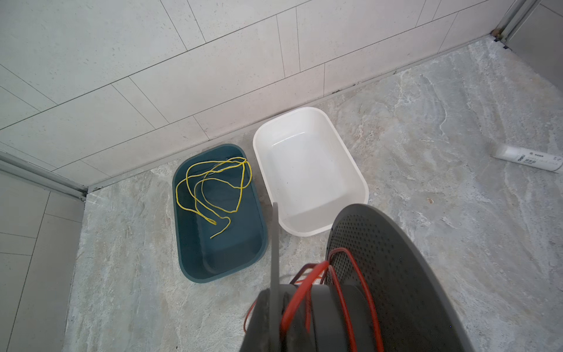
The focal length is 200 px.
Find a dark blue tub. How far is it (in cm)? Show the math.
Pixel: (219, 253)
Endpoints: (175, 223), (259, 202)
Size in the image = sqrt((259 - 175)^2 + (223 - 202)^2) = 87 px
Physical size ≈ 16.6 cm
Depth = focal length * physical size / size in the image = 200 * 16.6 / 87 = 38.2 cm
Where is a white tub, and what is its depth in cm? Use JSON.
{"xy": [307, 182], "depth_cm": 42.1}
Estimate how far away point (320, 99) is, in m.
0.513
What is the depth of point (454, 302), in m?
0.302
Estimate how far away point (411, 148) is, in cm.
40.8
